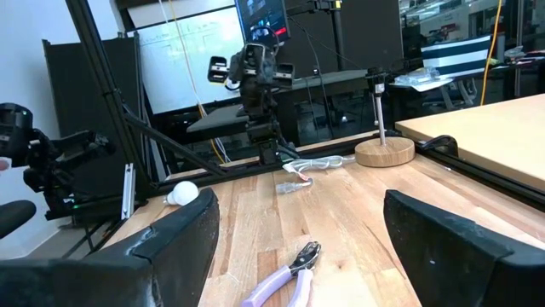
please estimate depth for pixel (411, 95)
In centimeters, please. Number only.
223.6
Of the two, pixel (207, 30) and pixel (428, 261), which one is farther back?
pixel (207, 30)
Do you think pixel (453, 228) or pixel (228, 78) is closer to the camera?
pixel (453, 228)
